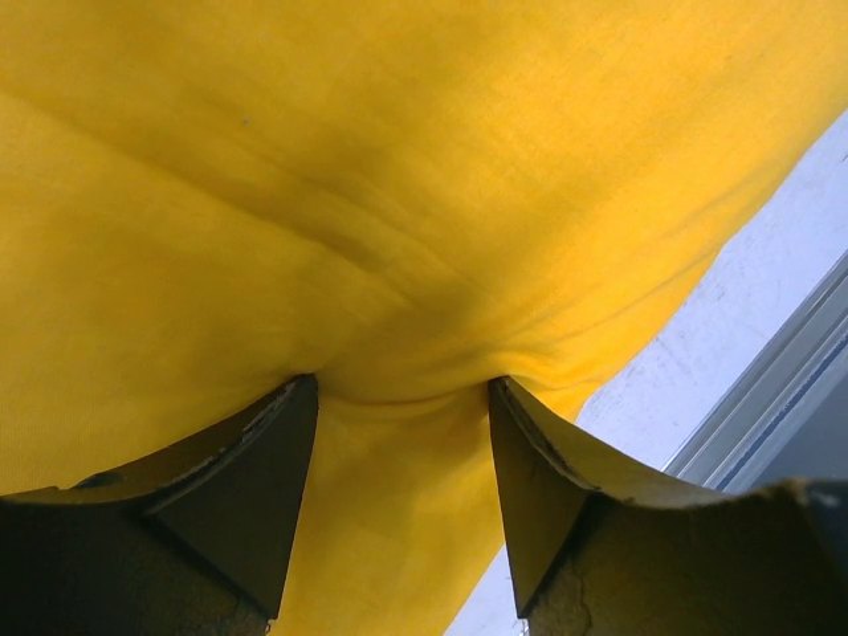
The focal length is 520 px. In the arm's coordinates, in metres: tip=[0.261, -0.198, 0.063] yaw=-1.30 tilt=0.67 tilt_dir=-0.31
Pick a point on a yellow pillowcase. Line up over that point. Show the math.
Yellow pillowcase: at (407, 202)
Spot straight below the gripper: (403, 383)
Error right in the image ≈ -0.001 m
Error up in the image ≈ 0.051 m
Image right, in the arm's axes = (cos(yaw), sin(yaw)) = (cos(-1.30), sin(-1.30)) = (0.267, -0.964)
Image up, in the arm's axes = (-sin(yaw), cos(yaw)) = (0.964, 0.267)
Move = error right × image right + error up × image up = -0.001 × (0.267, -0.964) + 0.051 × (0.964, 0.267) = (0.049, 0.015) m
Target = tip + move = (0.261, -0.198) + (0.049, 0.015) = (0.310, -0.183) m
Distance to move = √(0.049² + 0.015²) = 0.051 m
Lined up before moving (within 0.02 m)? 0.051 ≥ 0.02, so no
